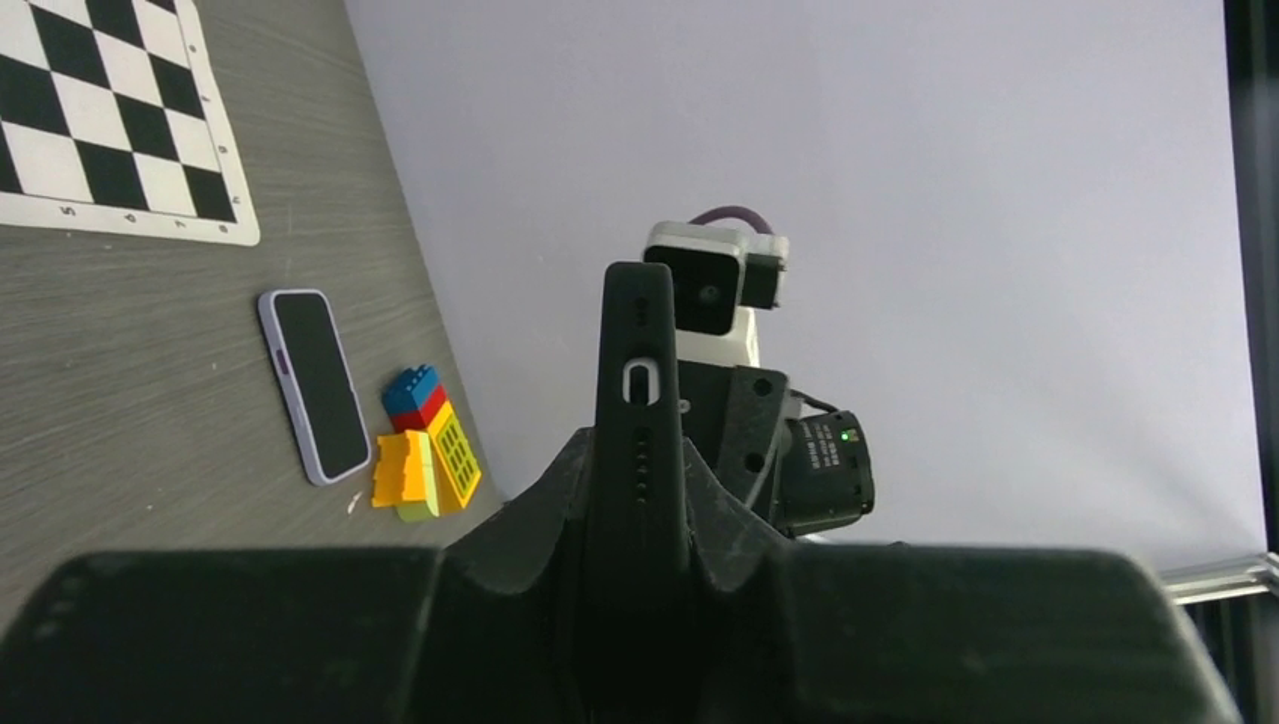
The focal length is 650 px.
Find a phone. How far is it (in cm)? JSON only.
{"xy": [303, 346], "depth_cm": 50.0}
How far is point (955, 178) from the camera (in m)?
0.75
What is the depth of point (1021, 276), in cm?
76.7
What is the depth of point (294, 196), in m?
0.55
